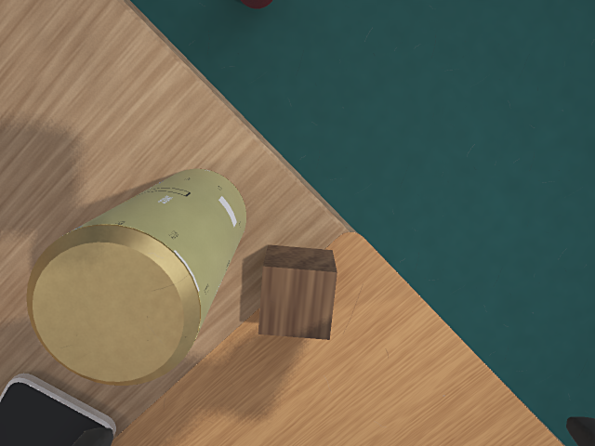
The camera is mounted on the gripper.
What is the depth value of the cube at (297, 292) in centimetres?
24.0 cm
Can you estimate how far the can at (137, 279) is from the cube at (297, 292) in centimetres?
11.5 cm
What is the range offset of the spot at pixel (359, 34) behind the spot at pixel (262, 162) in centimetres?
78.8 cm
What distance is there between the spot at pixel (587, 213) and the spot at pixel (224, 231) in centimetres?
119.9 cm
